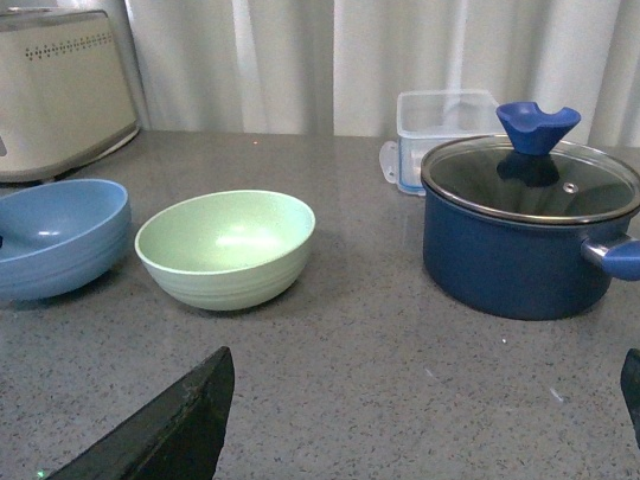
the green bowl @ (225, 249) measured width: 0.121 m
